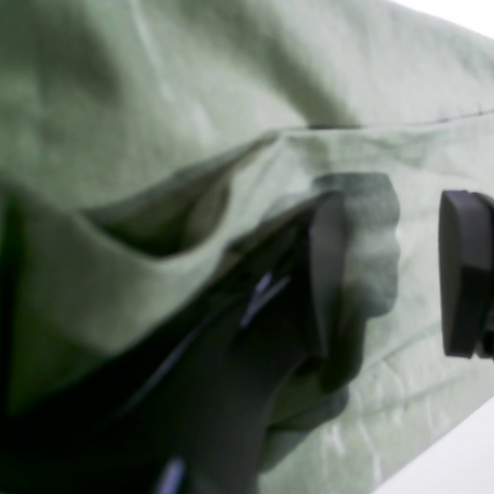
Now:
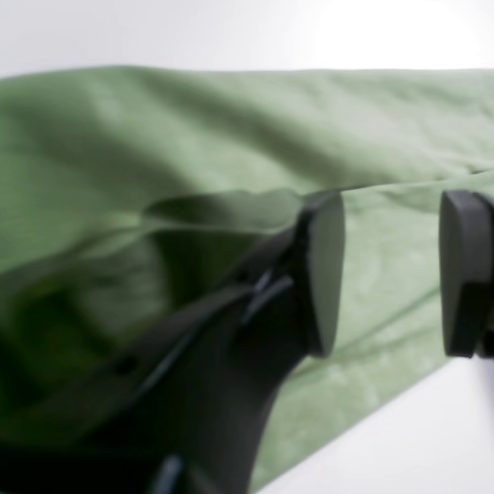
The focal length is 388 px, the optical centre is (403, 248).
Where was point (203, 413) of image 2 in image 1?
on the gripper
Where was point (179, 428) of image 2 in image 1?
on the gripper
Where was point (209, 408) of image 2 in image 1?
on the gripper
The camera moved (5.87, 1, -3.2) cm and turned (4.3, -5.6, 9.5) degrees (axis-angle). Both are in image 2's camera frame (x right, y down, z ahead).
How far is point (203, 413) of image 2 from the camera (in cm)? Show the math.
In image 1: it moves with the camera, so can't triangulate
Depth ≈ 6.5 cm
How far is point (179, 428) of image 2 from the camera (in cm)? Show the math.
In image 1: it moves with the camera, so can't triangulate
Depth ≈ 5.8 cm
